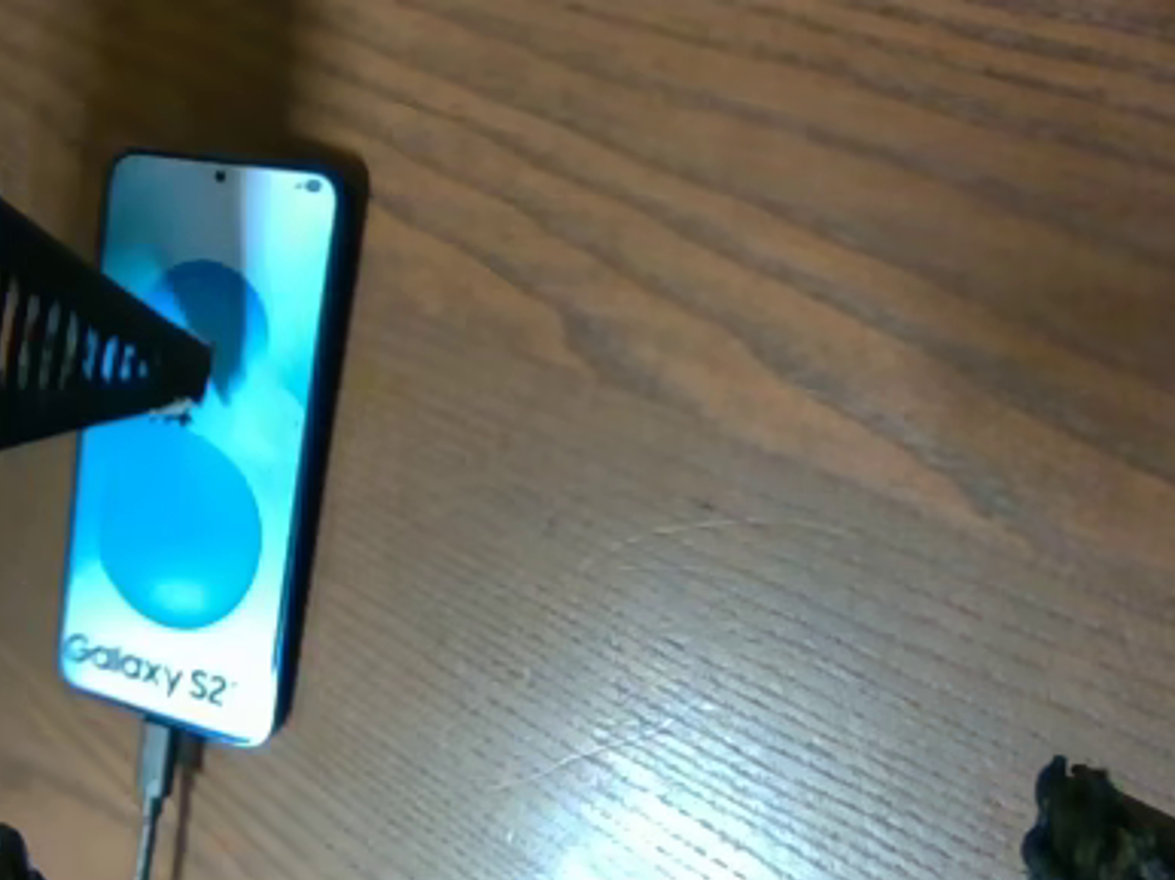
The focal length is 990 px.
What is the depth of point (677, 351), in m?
0.216
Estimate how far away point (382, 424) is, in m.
0.256
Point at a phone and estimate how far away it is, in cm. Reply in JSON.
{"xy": [226, 229], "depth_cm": 26.2}
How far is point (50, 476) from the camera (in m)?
0.325
